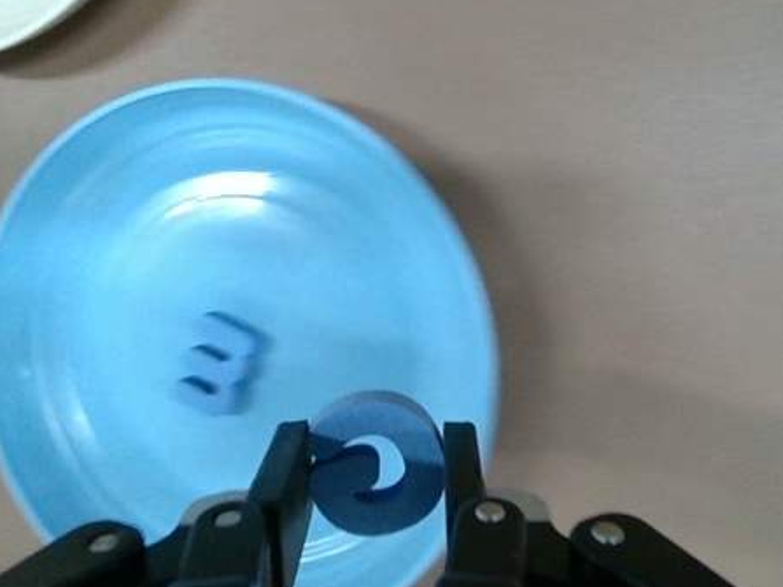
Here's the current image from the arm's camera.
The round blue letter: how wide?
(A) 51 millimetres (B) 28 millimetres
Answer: (B)
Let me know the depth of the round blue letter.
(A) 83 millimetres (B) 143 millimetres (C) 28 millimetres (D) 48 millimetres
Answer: (B)
